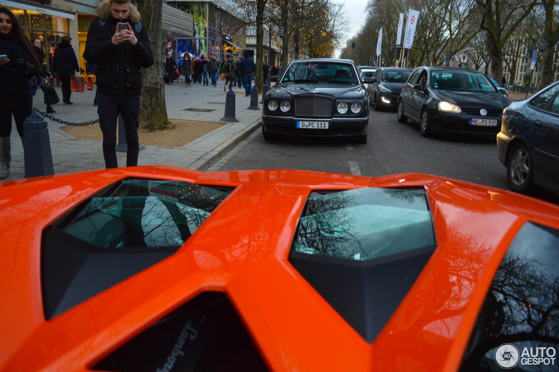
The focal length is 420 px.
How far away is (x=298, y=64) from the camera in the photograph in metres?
9.65

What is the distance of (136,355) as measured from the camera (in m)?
0.94

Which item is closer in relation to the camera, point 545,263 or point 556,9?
point 545,263

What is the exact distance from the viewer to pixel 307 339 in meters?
0.89

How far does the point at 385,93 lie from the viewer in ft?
51.6

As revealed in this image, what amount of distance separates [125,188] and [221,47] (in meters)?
54.0

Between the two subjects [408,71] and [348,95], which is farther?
[408,71]

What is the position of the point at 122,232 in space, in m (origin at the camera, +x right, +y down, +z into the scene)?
(-0.56, 0.17, 1.49)

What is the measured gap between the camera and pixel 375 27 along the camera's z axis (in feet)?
223

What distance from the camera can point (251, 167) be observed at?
6672mm

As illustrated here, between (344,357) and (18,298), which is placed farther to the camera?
(18,298)

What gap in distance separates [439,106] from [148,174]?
27.8 feet

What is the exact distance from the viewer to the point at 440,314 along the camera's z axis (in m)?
0.95

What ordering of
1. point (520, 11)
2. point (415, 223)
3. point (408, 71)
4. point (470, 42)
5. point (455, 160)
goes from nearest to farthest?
point (415, 223) < point (455, 160) < point (408, 71) < point (520, 11) < point (470, 42)

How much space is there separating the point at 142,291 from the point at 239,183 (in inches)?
43.7

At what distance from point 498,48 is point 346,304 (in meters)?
27.6

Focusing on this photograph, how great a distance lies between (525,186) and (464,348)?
16.5ft

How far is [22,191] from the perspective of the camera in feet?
5.57

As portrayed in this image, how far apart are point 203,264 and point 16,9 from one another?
2075cm

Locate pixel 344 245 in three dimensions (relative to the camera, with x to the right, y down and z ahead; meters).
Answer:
(0.21, 0.19, 1.35)

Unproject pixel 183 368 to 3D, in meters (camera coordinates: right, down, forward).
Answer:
(-0.22, 0.41, 0.95)

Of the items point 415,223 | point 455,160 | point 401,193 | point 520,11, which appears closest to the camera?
point 415,223

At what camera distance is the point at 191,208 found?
1747 mm
